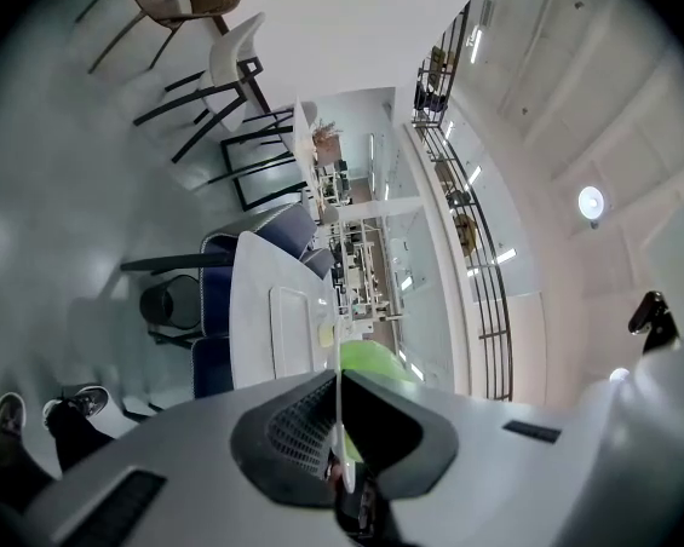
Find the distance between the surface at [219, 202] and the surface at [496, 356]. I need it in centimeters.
Around 454 cm.
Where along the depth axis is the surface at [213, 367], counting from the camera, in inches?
21 in.
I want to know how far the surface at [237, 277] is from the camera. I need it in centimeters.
Around 37 cm.
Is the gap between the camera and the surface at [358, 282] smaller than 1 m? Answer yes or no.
No.
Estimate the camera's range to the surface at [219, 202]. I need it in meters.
The depth is 1.24 m.
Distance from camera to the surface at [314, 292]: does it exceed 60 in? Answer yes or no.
No.
